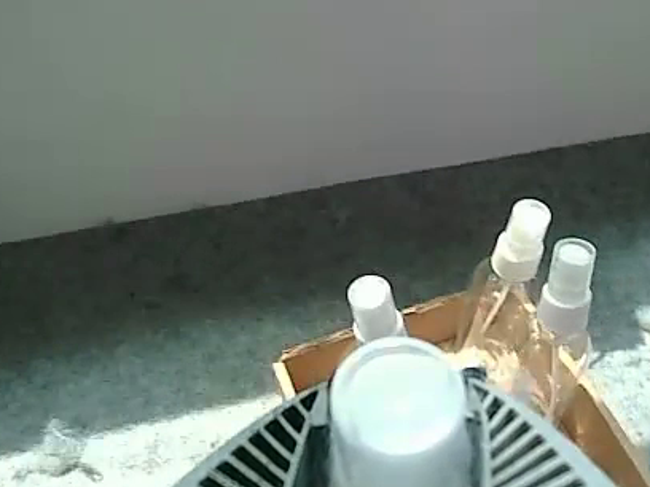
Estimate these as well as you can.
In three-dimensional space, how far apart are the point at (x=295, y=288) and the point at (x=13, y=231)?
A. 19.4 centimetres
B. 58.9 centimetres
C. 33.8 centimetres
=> A
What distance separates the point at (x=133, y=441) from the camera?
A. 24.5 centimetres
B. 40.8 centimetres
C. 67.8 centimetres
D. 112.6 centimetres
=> B
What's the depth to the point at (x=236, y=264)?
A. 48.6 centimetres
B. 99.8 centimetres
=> A
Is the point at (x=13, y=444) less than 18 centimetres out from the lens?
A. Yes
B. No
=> B
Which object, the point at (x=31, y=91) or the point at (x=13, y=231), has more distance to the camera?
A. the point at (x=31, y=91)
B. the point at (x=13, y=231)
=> B
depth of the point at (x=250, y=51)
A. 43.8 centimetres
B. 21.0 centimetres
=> A
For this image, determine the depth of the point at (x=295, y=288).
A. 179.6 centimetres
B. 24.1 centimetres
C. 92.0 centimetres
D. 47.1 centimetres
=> D
